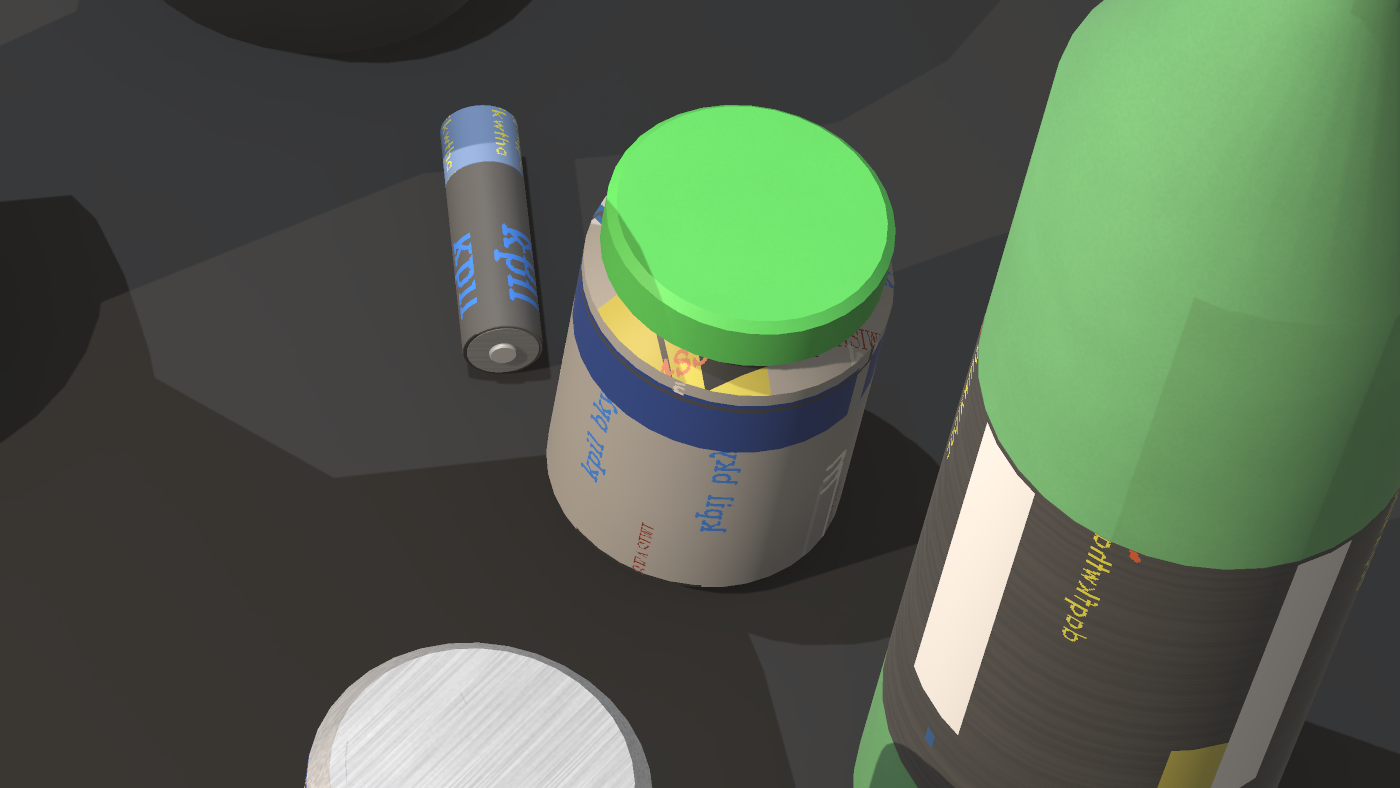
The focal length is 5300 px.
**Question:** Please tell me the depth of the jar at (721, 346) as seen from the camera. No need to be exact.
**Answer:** 1111 millimeters

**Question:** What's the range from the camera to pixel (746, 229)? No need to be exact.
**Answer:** 1120 millimeters

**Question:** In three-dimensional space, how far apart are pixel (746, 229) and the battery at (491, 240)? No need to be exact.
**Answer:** 107 millimeters

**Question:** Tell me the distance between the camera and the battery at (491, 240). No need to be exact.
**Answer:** 1211 millimeters

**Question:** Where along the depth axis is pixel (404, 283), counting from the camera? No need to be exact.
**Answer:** 1223 millimeters

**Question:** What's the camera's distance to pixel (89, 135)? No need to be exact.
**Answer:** 1237 millimeters

